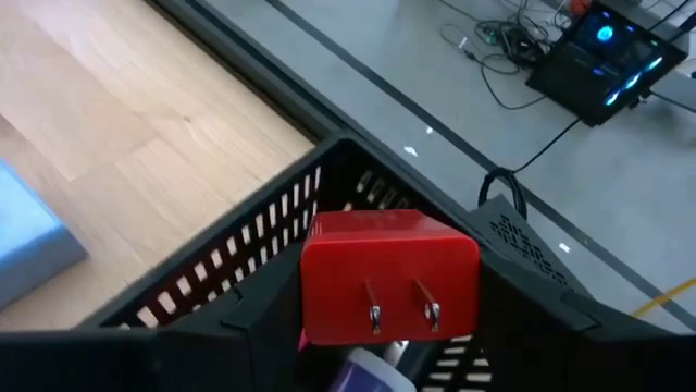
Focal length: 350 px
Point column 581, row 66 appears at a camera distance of 185cm.
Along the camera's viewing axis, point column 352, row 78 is 159cm out.
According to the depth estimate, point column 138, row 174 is 18cm from the camera.
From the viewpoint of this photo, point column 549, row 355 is 6cm away.
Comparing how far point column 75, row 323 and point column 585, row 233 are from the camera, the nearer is point column 75, row 323.
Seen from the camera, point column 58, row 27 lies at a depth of 21cm.
